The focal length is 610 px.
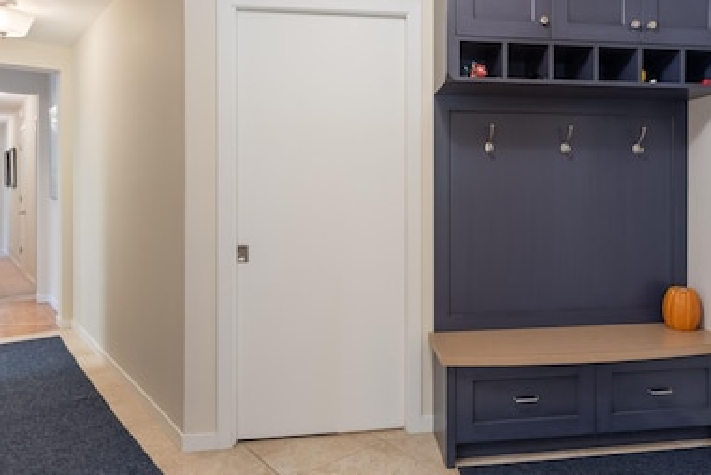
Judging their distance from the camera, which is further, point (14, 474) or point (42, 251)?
point (42, 251)

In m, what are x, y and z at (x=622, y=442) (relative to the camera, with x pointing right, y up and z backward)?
(1.18, -0.90, -2.67)

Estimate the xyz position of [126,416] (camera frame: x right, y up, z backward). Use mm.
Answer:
(-1129, -884, -3344)

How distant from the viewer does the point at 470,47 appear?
264 centimetres

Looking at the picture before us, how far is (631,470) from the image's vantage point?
2.46m

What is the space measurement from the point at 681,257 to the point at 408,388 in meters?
1.48

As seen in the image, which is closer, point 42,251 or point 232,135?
point 232,135

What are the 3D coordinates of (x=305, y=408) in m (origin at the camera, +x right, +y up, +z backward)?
(-0.21, -0.78, -2.97)

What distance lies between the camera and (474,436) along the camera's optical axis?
2.56 m

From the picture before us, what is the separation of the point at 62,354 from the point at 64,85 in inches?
82.4

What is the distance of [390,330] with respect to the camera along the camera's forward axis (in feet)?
9.68

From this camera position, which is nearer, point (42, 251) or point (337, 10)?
point (337, 10)

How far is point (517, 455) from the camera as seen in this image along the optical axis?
8.70ft

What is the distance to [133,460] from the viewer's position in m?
2.82

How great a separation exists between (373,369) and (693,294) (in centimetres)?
155

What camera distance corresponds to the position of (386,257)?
2.91 metres

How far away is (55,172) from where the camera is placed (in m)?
5.74

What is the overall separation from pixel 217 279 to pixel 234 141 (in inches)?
24.4

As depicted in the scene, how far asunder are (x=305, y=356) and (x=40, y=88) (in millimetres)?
4519

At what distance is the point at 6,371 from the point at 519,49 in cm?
365

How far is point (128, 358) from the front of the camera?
3.79 m
